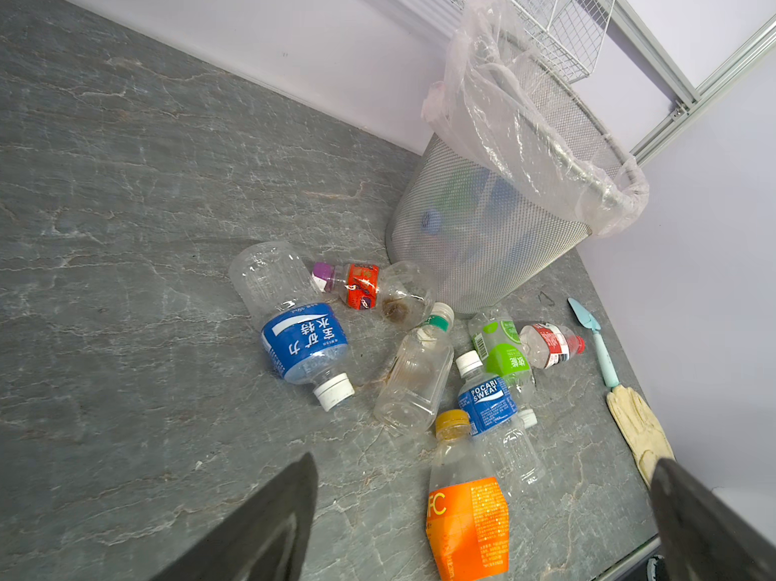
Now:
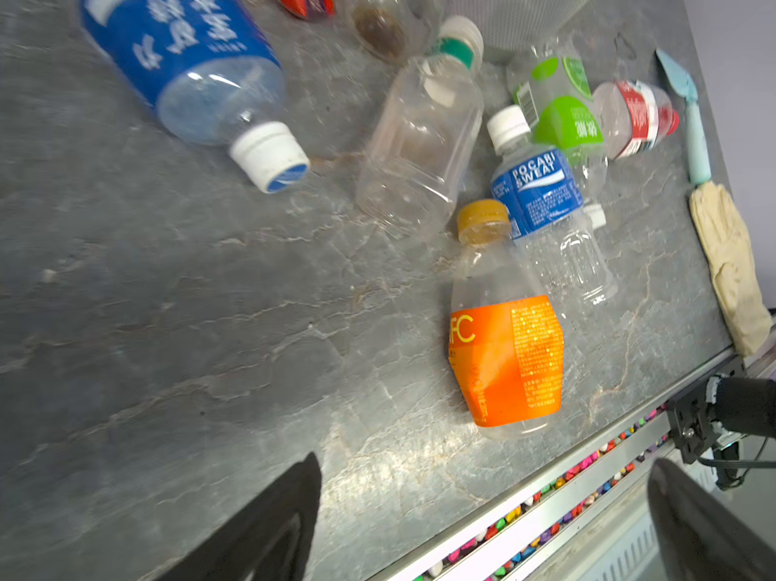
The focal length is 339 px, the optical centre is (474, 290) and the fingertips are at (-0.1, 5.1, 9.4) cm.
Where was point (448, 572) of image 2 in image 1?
out of view
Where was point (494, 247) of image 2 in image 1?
[460, 442]
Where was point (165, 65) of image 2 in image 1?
[300, 352]
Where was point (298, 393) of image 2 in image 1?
[320, 556]
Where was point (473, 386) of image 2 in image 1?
[443, 551]
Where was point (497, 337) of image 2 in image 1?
[461, 510]
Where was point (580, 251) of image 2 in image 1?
[516, 444]
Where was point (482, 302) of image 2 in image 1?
[451, 483]
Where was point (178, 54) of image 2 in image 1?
[308, 347]
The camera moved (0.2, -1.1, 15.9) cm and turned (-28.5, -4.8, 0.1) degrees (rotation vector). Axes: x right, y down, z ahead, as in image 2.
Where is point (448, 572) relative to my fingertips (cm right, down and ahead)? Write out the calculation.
Same point in image 1: out of view, so can't triangulate
Estimated depth ≈ 23.4 cm
Right of the camera ≈ -1.8 cm
Down from the camera ≈ 18.3 cm
From the fingertips = (right, down, depth) − fingertips = (-1.8, 18.3, 23.4) − (-0.1, 5.1, 9.4) = (-1.7, 13.2, 14.0) cm
Between the fingers? no
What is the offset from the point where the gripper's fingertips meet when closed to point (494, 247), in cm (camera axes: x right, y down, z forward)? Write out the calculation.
Same point in image 1: (460, 442)
Lens distortion: small, but non-square pixels can throw off triangulation
Estimated depth ≈ 25.8 cm
Right of the camera ≈ 1.5 cm
Down from the camera ≈ -3.0 cm
From the fingertips = (right, down, depth) − fingertips = (1.5, -3.0, 25.8) − (-0.1, 5.1, 9.4) = (1.6, -8.1, 16.4) cm
Between the fingers? no
